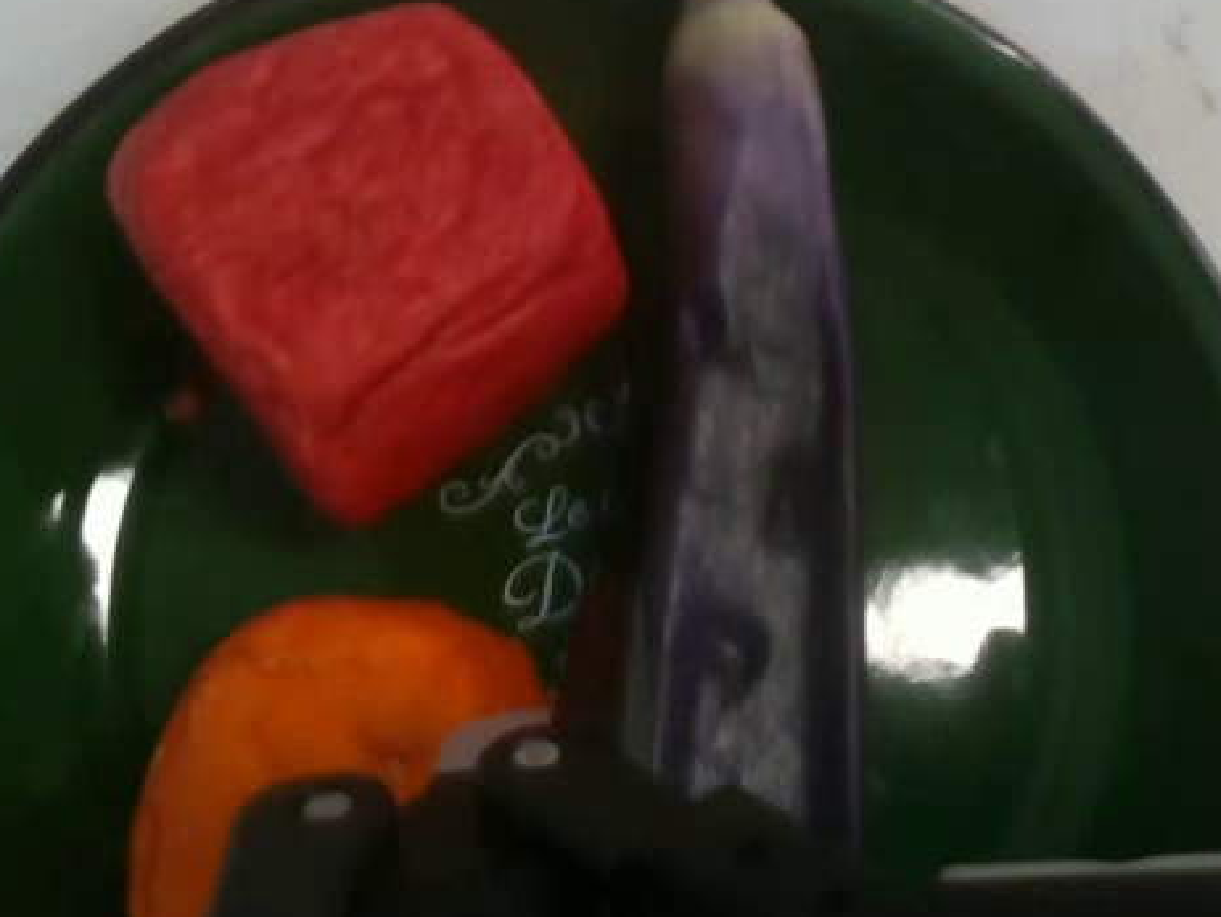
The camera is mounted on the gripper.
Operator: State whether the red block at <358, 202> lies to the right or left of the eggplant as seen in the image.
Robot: left
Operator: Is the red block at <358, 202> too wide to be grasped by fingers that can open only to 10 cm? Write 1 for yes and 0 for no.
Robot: 0
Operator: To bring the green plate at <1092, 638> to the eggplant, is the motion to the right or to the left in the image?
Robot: left
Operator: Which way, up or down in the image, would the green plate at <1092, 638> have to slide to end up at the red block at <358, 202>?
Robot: up
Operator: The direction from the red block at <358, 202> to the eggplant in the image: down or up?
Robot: down
